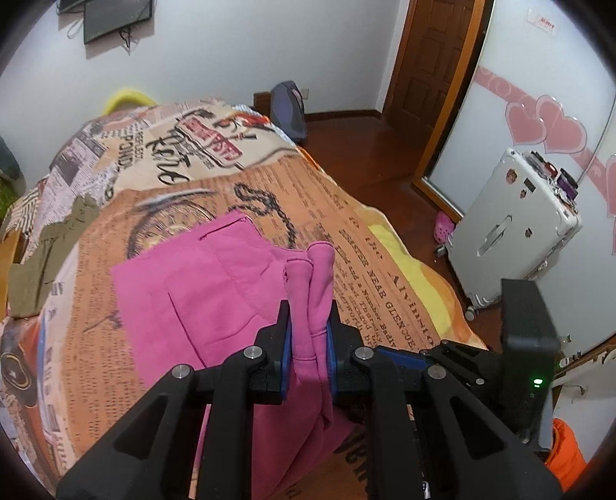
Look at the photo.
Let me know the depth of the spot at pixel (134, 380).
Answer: Looks like 5.1 in.
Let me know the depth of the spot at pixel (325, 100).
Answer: Looks like 67.3 in.
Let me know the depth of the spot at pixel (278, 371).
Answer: Looks like 2.8 in.
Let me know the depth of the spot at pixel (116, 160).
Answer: Looks like 15.9 in.
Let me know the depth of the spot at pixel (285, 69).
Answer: Looks like 51.6 in.
